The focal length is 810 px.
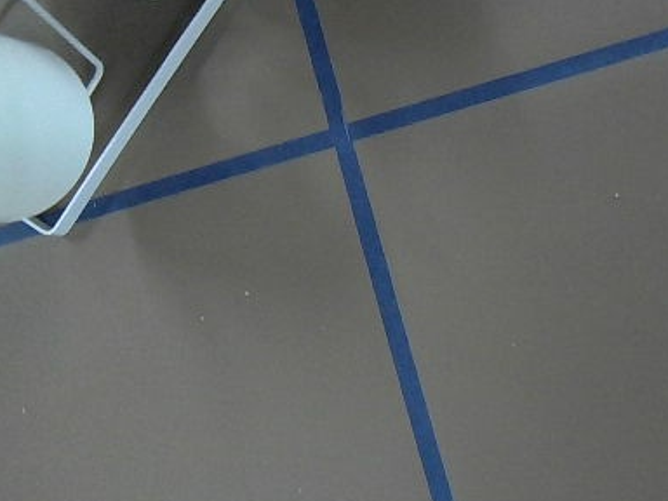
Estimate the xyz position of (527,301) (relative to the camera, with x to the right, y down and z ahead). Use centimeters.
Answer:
(9.7, 2.6, 40.2)

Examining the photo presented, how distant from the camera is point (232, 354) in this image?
0.422 meters

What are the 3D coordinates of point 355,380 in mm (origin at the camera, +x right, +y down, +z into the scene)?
(11, 65, 413)

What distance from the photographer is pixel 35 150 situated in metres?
0.310

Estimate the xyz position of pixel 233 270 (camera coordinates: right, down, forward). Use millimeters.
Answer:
(-51, 10, 423)

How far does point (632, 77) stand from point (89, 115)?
26.1 cm

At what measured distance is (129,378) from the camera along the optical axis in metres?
0.429

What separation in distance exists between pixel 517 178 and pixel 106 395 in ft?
0.775

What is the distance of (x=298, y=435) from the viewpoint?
16.38 inches

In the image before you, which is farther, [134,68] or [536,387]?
[134,68]

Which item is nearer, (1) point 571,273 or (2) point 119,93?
(1) point 571,273

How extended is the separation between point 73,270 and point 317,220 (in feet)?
0.422

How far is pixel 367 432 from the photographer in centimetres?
41.1

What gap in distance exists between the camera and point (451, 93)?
1.345ft

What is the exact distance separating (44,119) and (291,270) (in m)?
0.150

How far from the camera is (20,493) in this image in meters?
0.435

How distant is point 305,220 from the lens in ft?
1.374

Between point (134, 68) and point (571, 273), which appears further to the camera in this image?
point (134, 68)

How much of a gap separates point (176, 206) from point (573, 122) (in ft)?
0.685

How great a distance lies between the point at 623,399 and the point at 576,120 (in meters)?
0.141

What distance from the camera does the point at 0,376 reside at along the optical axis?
0.438 meters
